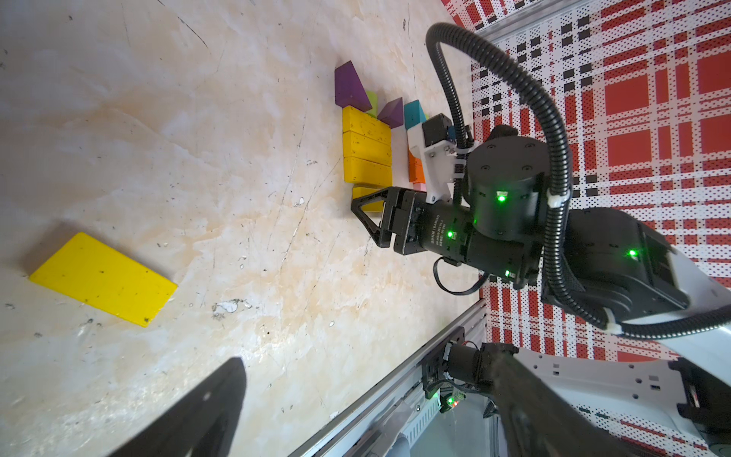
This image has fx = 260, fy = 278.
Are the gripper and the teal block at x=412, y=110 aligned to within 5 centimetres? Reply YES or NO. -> NO.
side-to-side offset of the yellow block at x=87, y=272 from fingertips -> I'd say 16.4 centimetres left.
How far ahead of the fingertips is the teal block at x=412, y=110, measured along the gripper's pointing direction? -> I'd say 41.3 centimetres.
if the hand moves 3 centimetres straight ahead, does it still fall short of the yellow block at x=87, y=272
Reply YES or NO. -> YES.
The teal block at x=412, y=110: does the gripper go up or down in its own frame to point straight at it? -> Shift up.
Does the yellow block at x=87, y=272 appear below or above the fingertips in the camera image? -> In the camera image, the yellow block at x=87, y=272 is above the fingertips.
